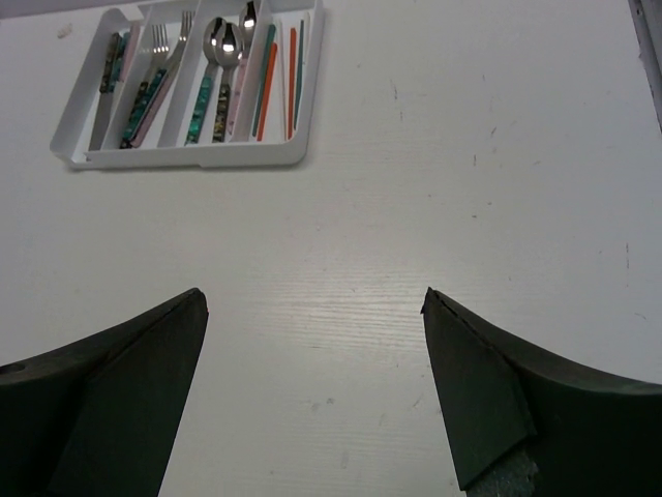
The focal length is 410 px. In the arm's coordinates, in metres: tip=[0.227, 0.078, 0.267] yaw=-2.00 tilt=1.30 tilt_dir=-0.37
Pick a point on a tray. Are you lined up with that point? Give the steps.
Tray: at (161, 150)
Spot straight below the gripper: (378, 379)
Offset right in the picture ≈ -0.247 m
Offset up in the picture ≈ 0.263 m
Picture right, in the arm's axes = (cos(yaw), sin(yaw)) = (cos(-2.00), sin(-2.00)) = (-0.416, -0.909)
Picture up, in the arm's axes = (-sin(yaw), cos(yaw)) = (0.909, -0.416)
Move = offset right × picture right + offset up × picture up = -0.247 × (-0.416, -0.909) + 0.263 × (0.909, -0.416) = (0.342, 0.115) m
Goal = tip + move = (0.227, 0.078) + (0.342, 0.115) = (0.569, 0.193) m
Distance to move = √(0.342² + 0.115²) = 0.361 m
Lined up (within 0.02 m)? 0.361 ≥ 0.02, so no
